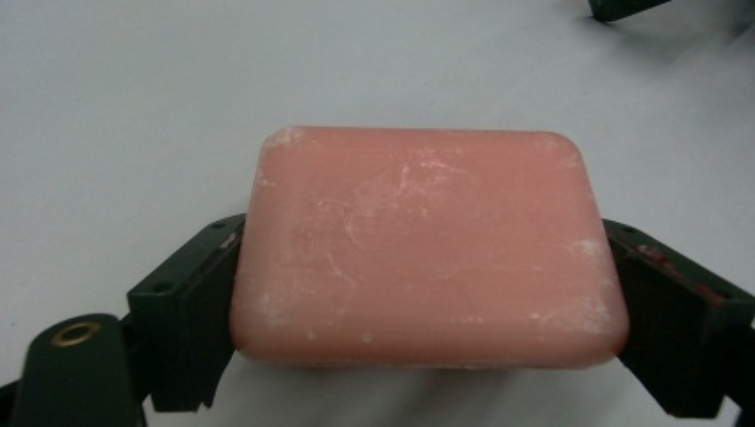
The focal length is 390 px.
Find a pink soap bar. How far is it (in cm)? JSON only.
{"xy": [426, 260], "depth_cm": 7.4}
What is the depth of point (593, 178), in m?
0.138
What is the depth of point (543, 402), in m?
0.103
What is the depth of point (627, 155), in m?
0.144
